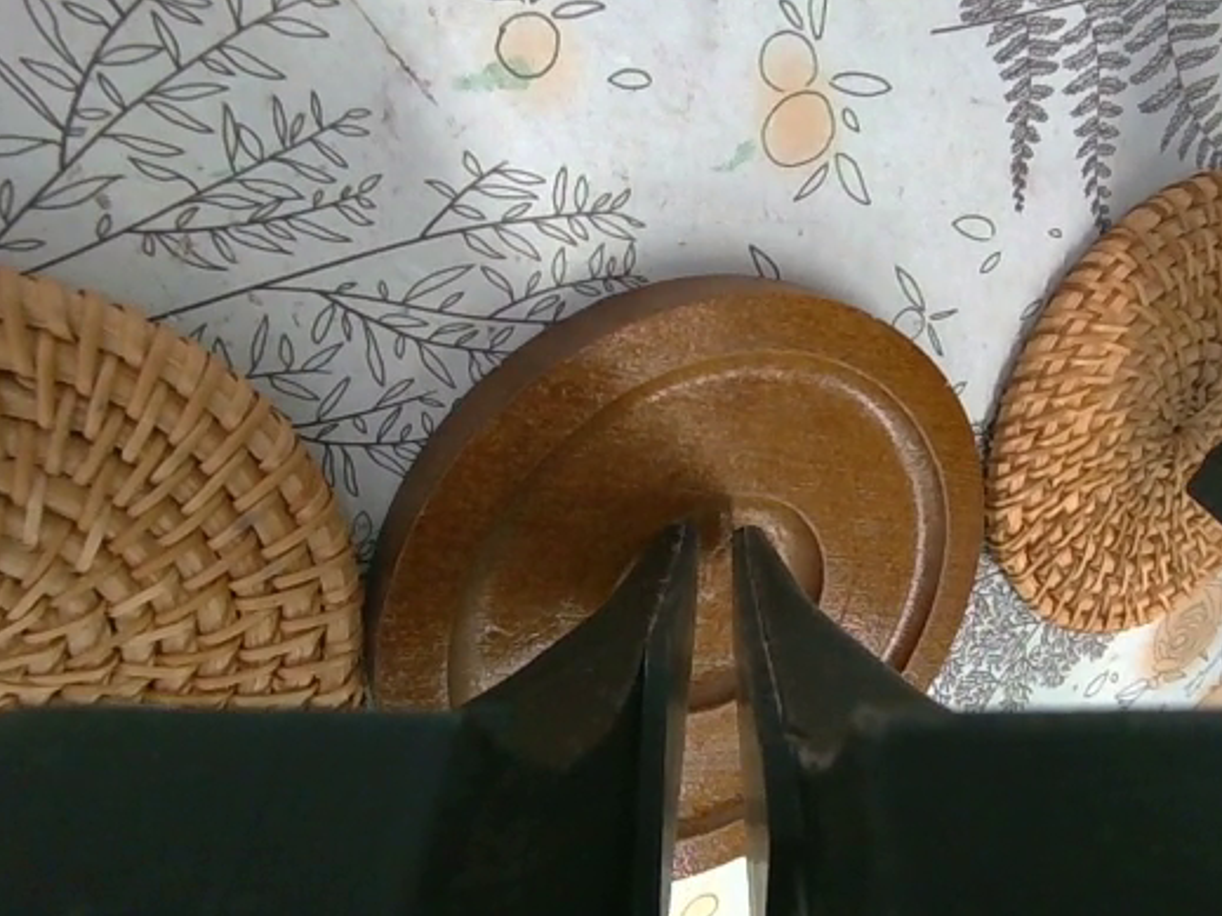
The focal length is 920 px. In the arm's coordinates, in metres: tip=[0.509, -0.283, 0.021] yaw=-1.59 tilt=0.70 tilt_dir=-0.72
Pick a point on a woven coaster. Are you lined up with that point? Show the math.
Woven coaster: at (1187, 335)
Where the gripper would land if lowered straight down: (688, 521)
Error right in the image ≈ 0.112 m
Error up in the image ≈ 0.021 m
Image right, in the arm's axes = (cos(yaw), sin(yaw)) = (cos(-1.59), sin(-1.59)) = (-0.019, -1.000)
Image up, in the arm's axes = (-sin(yaw), cos(yaw)) = (1.000, -0.019)
Move = error right × image right + error up × image up = 0.112 × (-0.019, -1.000) + 0.021 × (1.000, -0.019) = (0.019, -0.112) m
Target = tip + move = (0.509, -0.283) + (0.019, -0.112) = (0.528, -0.395) m
Distance to move = √(0.019² + (-0.112)²) = 0.114 m
Lined up (within 0.02 m)? 0.114 ≥ 0.02, so no
